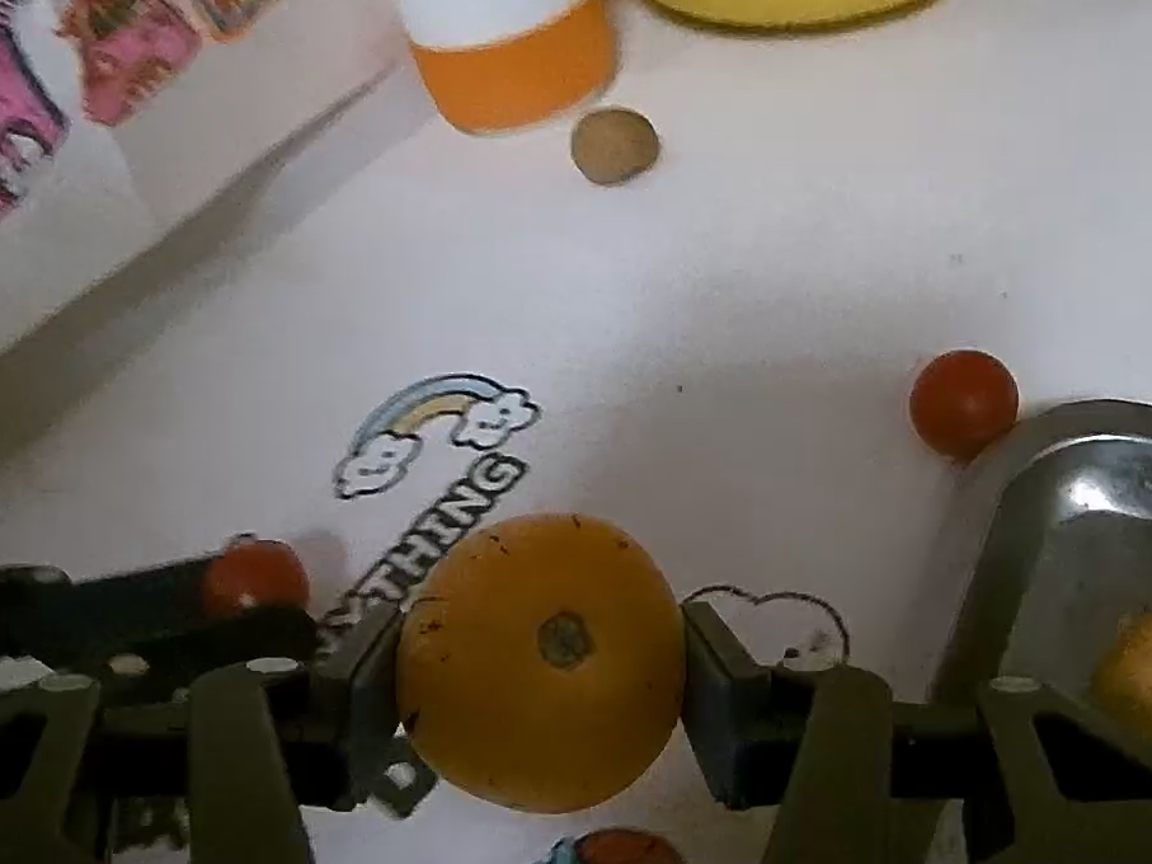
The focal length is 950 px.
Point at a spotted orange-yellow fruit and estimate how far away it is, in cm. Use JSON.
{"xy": [540, 666], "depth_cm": 11.6}
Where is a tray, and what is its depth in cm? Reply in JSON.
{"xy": [1104, 511], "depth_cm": 17.9}
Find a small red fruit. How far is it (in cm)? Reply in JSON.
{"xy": [963, 397], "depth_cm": 19.6}
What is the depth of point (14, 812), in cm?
6.1
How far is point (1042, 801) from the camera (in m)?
0.064
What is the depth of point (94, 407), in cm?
31.4
